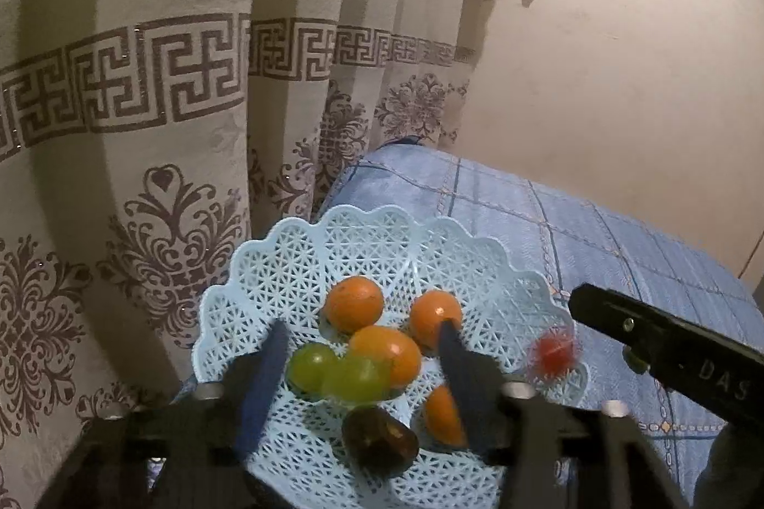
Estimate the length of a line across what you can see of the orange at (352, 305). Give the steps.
True size ≈ 4.2 cm
Opposite edges: (329, 327), (376, 284)
Size in pixels = √((376 - 329)² + (327 - 284)²) = 64 px
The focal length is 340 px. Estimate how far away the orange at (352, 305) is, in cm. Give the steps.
Distance = focal length × true size / size in pixels = 340 × 4.2 / 64 = 22.3 cm
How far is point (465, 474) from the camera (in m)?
0.136
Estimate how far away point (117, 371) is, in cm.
22.1
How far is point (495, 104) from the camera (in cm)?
100.7
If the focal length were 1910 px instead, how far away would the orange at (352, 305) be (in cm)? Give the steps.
Distance = focal length × true size / size in pixels = 1910 × 4.2 / 64 = 125.3 cm
